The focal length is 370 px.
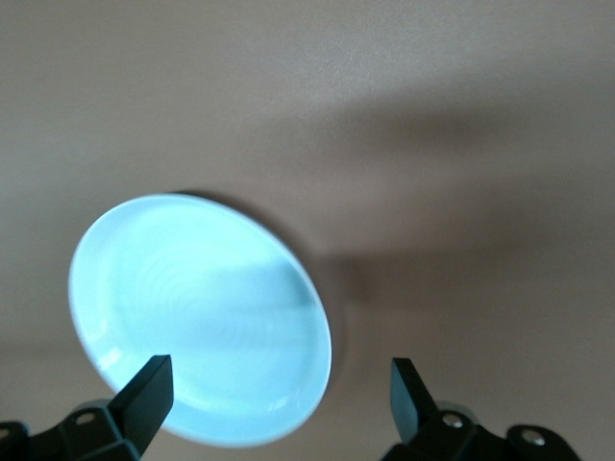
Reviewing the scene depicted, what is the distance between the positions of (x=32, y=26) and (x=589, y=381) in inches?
15.14

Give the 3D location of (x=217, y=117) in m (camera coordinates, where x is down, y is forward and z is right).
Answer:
(-0.065, 0.210, -0.052)

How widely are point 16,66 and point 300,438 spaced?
31.6 cm

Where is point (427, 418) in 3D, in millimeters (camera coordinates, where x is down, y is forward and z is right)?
(56, 111, 35)

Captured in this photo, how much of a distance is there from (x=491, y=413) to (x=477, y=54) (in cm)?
20.9

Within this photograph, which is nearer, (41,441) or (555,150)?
(41,441)

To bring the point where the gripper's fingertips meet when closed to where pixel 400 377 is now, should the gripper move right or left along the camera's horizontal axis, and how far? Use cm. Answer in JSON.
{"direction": "right", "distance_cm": 4.3}

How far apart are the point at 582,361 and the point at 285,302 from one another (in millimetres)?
173

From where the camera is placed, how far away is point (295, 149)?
20.6 cm

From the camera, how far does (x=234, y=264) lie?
236 mm

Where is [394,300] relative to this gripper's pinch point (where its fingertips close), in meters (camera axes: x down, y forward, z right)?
(-0.019, 0.058, 0.061)

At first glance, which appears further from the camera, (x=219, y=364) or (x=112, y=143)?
(x=219, y=364)

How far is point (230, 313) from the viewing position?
25.0cm

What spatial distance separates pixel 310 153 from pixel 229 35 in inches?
2.94

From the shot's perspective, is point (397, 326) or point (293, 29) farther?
point (397, 326)

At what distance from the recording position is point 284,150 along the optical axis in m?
0.207

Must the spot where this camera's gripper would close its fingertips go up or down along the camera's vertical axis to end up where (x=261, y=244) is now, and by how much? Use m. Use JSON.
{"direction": "up", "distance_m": 0.052}

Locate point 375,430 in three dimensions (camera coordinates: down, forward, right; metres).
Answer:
(0.139, 0.258, 0.046)

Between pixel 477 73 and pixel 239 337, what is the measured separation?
0.210 metres

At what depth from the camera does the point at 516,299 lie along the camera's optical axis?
0.204 m

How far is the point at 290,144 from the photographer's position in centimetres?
20.6

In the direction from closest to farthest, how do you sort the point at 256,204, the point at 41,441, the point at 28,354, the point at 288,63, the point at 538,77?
the point at 41,441, the point at 538,77, the point at 288,63, the point at 256,204, the point at 28,354

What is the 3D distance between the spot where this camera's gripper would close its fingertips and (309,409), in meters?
0.100

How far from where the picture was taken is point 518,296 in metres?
0.203

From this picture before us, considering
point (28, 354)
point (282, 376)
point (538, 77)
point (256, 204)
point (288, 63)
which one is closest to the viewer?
point (538, 77)

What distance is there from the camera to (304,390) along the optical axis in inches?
9.78

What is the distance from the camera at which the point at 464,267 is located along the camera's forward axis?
0.205 m
